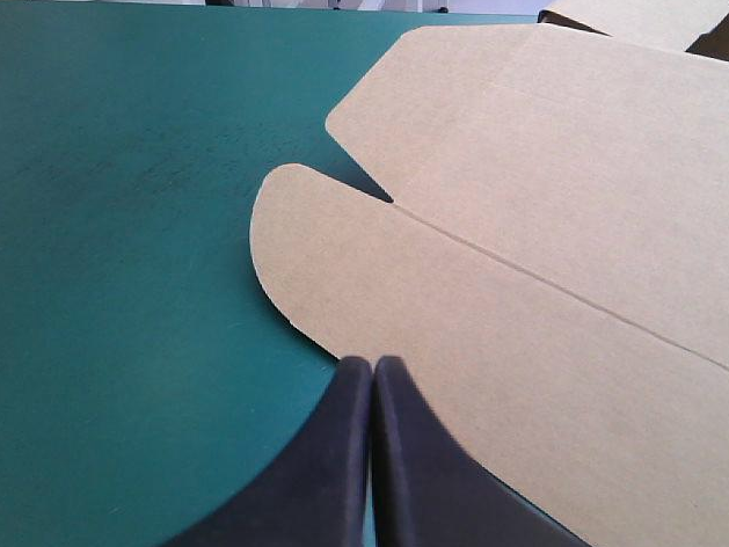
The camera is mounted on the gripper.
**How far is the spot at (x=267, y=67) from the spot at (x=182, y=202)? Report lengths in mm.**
around 234 millimetres

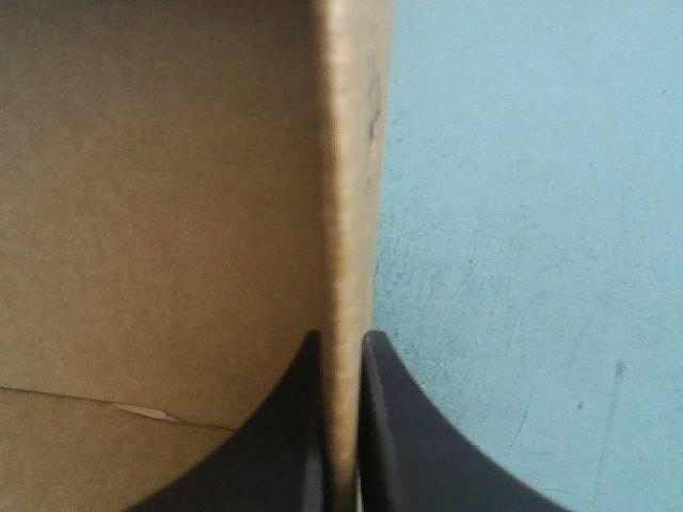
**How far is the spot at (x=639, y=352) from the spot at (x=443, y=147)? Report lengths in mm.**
around 194 millimetres

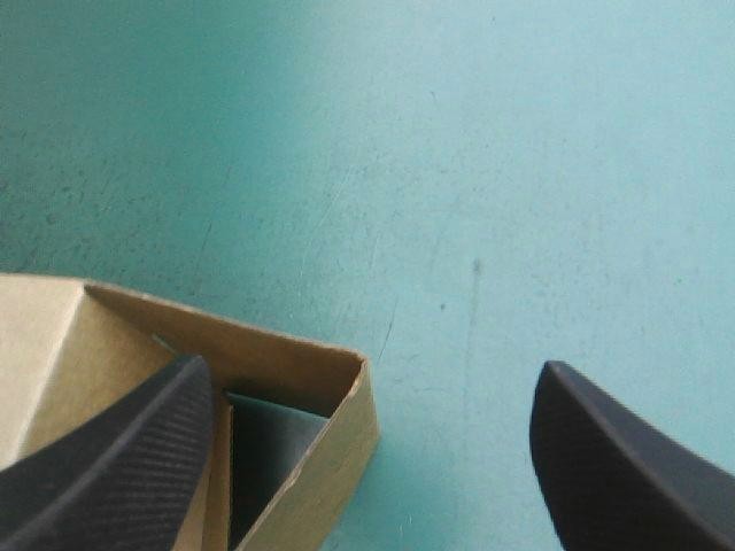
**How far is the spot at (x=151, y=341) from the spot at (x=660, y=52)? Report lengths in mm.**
around 427 millimetres

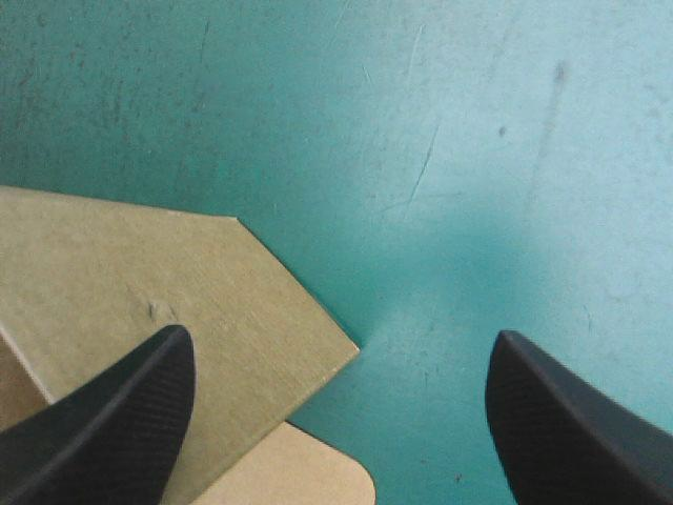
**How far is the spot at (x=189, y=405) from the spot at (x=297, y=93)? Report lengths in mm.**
around 205 millimetres

